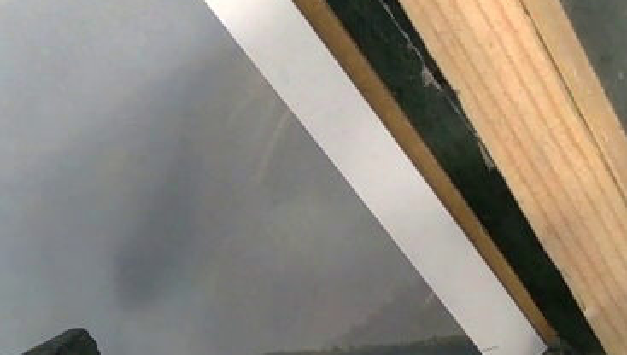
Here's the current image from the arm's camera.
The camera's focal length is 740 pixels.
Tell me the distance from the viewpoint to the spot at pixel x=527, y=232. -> roughly 14.0 centimeters
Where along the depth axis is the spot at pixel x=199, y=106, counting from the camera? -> roughly 13.3 centimeters
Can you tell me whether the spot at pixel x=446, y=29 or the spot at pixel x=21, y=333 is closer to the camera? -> the spot at pixel x=446, y=29
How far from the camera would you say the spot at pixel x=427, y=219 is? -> roughly 13.6 centimeters
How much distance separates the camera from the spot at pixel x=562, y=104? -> roughly 12.8 centimeters
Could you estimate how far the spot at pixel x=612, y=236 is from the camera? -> roughly 13.6 centimeters
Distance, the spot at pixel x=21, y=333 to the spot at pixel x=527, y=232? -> roughly 11.0 centimeters
